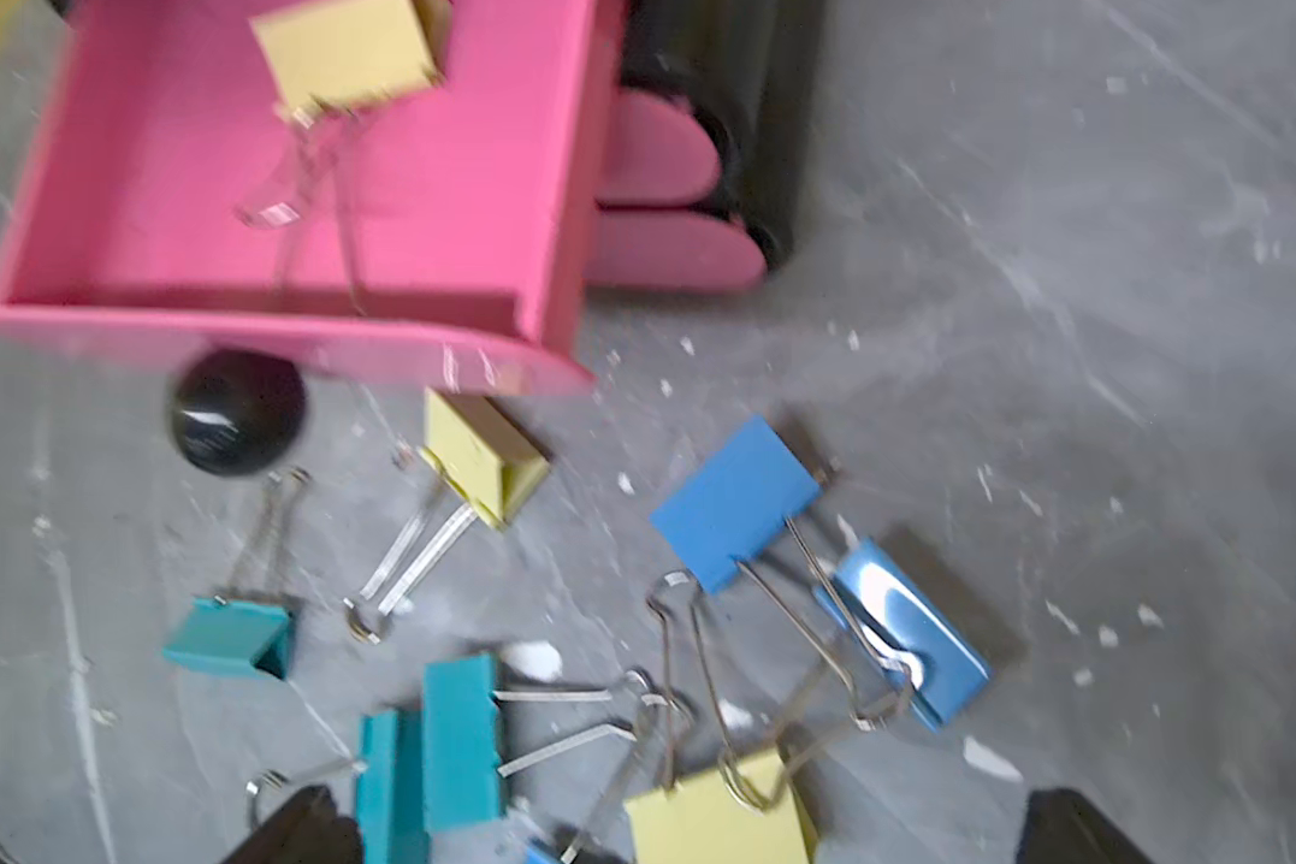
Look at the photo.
How long is it, the blue clip at 723,518?
about 2.0 inches
Can you tell whether the blue clip at 723,518 is broader than 0.6 inches?
yes
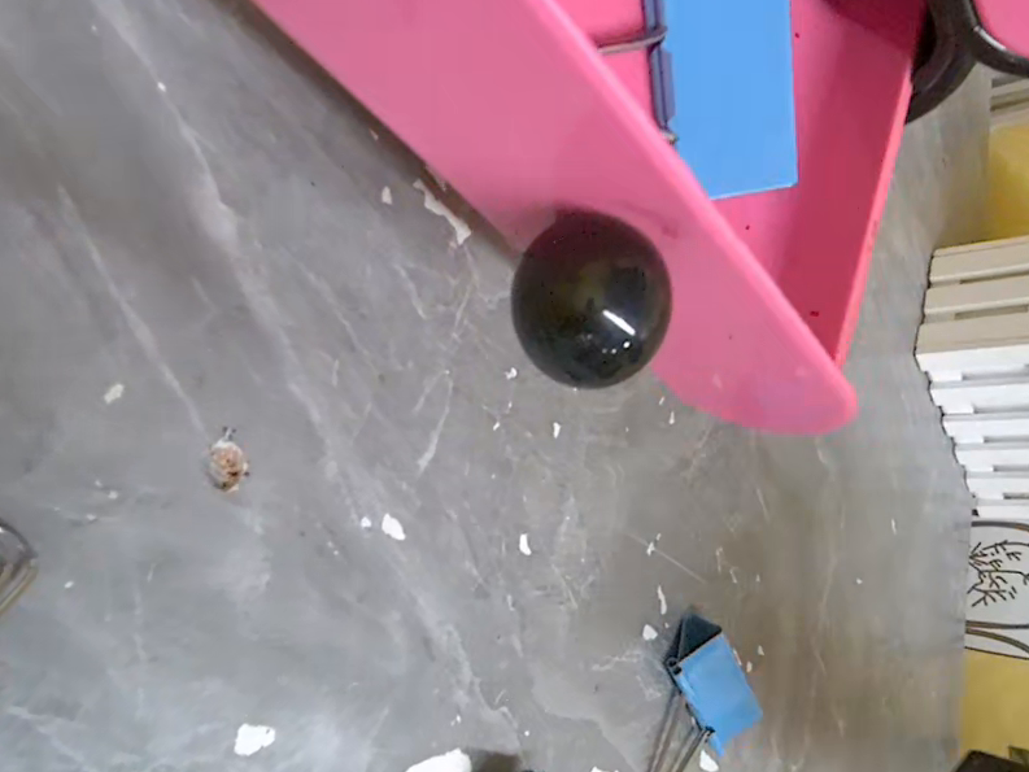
Can you tell whether the black knob at 587,275 is broader than 2 inches?
no
